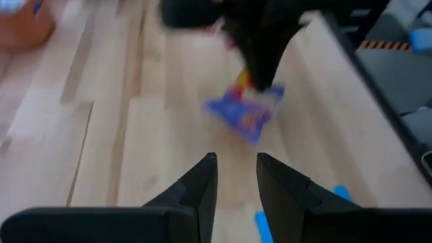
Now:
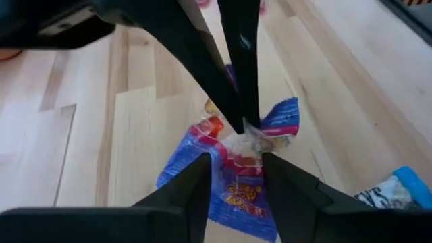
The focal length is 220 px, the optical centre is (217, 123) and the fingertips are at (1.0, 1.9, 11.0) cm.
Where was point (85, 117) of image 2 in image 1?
[102, 114]
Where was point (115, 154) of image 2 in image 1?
[127, 150]
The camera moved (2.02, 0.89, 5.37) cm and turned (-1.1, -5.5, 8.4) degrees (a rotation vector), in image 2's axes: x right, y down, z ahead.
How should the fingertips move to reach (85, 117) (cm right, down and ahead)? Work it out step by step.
Same point in image 1: (102, 114)
Lens distortion: small
Corrected for the turn = (102, 114) rotated by (1.1, 5.5, -8.4) degrees = (127, 125)
Parallax in x = 127 − 85 = 42 px
Pixels from centre = 127 − 217 = -90 px
Depth = (focal length × move right − pixels from centre × move ahead) ÷ parallax = (220 × 2.02 − (-90) × 5.37) ÷ 42 = (444.4 − (-483.3)) ÷ 42 = 927.7 ÷ 42 = 22.1 cm
Right of the camera ≈ -13.5 cm
Down from the camera ≈ -0.6 cm
Offset = (right, down, depth) − fingertips = (-13.5, -0.6, 22.1) − (1.0, 1.9, 11.0) = (-14.5, -2.5, 11.1) cm
Is that point where the fingertips would close? no
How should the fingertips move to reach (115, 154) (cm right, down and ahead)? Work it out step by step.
Same point in image 1: (127, 150)
Lens distortion: small
Corrected for the turn = (127, 150) rotated by (1.1, 5.5, -8.4) degrees = (155, 156)
Parallax in x = 155 − 115 = 40 px
Pixels from centre = 155 − 217 = -62 px
Depth = (focal length × move right − pixels from centre × move ahead) ÷ parallax = (220 × 2.02 − (-62) × 5.37) ÷ 40 = (444.4 − (-332.94)) ÷ 40 = 777.34 ÷ 40 = 19.4 cm
Right of the camera = (x − centre x) × depth ÷ focal length = (115 − 217) × 19.4 ÷ 220 = -9.0 cm
Down from the camera = (y − centre y) × depth ÷ focal length = (154 − 123) × 19.4 ÷ 220 = 2.7 cm
Offset = (right, down, depth) − fingertips = (-9.0, 2.7, 19.4) − (1.0, 1.9, 11.0) = (-10.0, 0.8, 8.4) cm
Is that point where the fingertips would close? no
